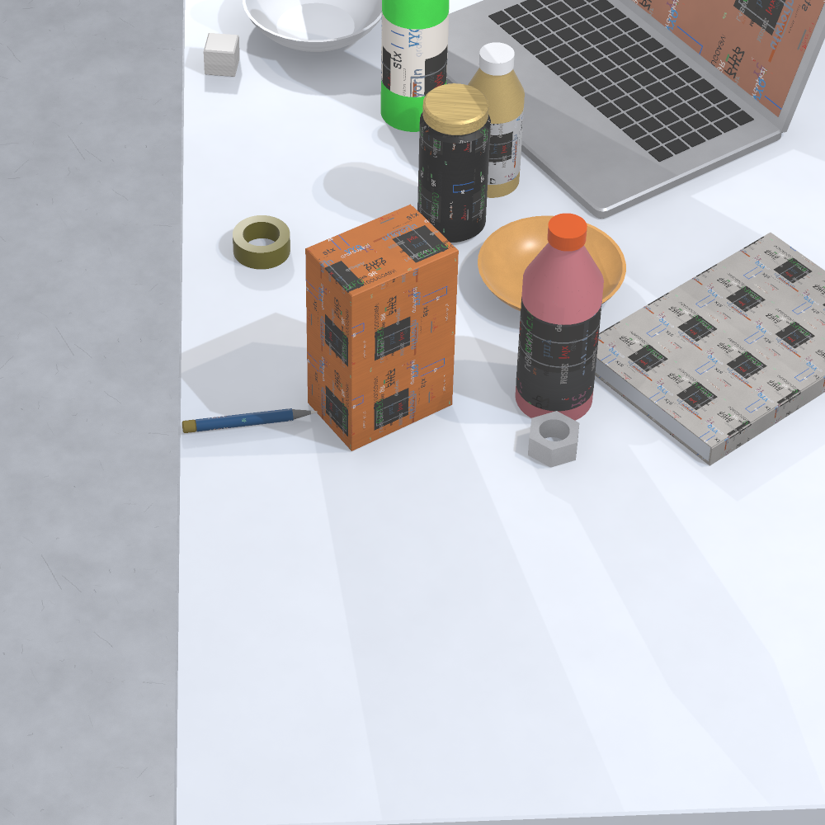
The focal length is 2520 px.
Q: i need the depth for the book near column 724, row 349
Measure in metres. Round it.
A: 2.1
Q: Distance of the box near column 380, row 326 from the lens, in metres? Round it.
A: 1.9
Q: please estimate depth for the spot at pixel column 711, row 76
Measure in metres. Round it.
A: 2.4
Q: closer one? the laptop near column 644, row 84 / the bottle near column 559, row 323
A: bottle
